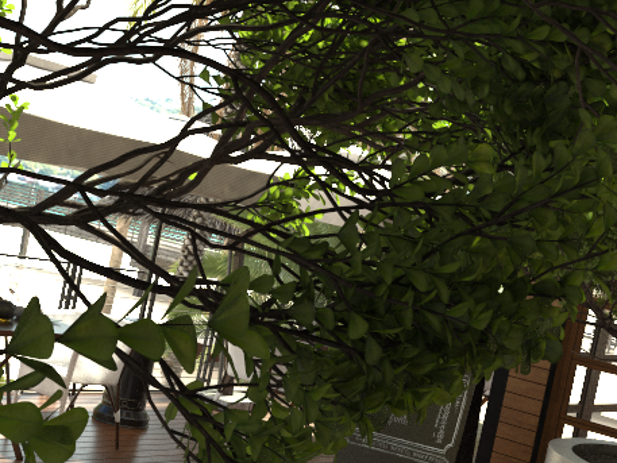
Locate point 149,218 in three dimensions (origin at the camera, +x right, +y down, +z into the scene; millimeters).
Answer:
(-3384, -285, 25352)

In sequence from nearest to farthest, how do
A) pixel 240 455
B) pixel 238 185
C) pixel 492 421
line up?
1. pixel 240 455
2. pixel 238 185
3. pixel 492 421

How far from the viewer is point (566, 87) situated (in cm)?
118

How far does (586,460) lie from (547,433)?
11.2ft

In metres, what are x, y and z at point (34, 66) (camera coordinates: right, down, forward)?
(-1.50, -0.90, 6.51)

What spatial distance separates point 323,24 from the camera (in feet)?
6.40

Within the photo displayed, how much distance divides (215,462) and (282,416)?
0.22 m

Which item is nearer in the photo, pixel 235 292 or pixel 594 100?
pixel 235 292

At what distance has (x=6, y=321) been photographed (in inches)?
262

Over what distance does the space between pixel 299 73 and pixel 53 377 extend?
1375mm

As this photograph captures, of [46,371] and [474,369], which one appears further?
[474,369]

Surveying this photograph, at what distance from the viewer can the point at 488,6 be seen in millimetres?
1160

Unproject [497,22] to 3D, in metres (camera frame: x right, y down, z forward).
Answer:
(0.18, -0.20, 1.18)

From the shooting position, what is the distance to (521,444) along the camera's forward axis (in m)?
8.97

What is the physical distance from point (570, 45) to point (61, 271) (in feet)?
1.87

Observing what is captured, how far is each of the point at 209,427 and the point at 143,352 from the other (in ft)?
1.66

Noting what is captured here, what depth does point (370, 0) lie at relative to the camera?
6.09 feet

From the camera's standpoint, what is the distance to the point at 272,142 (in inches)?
63.1

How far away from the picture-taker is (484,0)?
3.82 feet

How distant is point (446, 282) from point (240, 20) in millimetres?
963

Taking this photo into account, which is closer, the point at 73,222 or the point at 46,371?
the point at 46,371

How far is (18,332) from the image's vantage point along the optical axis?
0.46m

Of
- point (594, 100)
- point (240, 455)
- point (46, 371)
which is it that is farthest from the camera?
point (594, 100)
